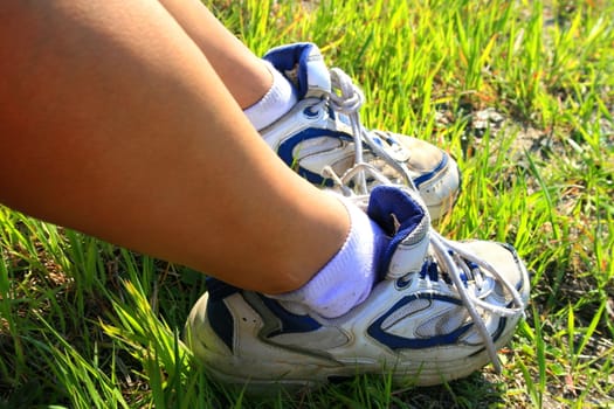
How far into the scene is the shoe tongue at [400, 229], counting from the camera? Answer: around 90.1 centimeters
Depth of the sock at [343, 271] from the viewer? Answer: around 87.7 centimeters
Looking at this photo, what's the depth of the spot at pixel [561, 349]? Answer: around 101.4 centimeters
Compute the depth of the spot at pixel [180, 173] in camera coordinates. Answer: around 74.6 centimeters
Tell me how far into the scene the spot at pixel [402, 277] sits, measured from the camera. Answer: around 91.8 centimeters
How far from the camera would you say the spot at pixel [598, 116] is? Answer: around 129.6 centimeters
